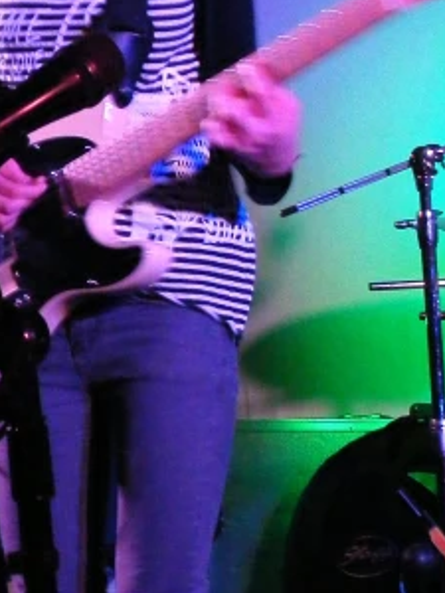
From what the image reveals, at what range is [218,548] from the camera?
4508 mm

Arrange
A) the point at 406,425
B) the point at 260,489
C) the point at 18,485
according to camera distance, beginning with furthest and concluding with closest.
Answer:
the point at 260,489
the point at 406,425
the point at 18,485

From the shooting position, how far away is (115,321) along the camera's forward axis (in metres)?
1.87

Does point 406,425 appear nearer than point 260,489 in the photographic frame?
Yes

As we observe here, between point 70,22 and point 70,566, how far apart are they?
734mm

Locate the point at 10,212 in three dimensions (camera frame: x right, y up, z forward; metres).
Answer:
(-0.26, 0.10, 1.77)

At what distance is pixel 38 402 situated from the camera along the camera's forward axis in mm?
1524

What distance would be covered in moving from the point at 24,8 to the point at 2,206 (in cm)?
34

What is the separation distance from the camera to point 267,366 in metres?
4.53

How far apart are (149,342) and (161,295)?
63mm

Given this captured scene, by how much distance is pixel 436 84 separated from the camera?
431 centimetres

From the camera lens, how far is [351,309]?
4432 millimetres

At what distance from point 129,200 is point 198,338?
0.70 ft

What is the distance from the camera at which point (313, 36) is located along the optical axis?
1.72m

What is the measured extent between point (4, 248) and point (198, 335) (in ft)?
0.91

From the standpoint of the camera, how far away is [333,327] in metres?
4.45

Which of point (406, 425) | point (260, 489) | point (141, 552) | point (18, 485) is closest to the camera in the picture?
point (18, 485)

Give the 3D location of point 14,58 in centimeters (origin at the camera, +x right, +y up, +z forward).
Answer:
(-29, 33, 195)

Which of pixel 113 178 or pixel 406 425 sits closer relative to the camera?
pixel 113 178

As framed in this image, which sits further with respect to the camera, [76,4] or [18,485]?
[76,4]

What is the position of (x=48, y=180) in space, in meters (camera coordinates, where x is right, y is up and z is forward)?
(-0.22, 0.14, 1.77)

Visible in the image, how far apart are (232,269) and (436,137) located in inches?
99.1

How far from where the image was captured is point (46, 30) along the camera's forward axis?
6.33 feet
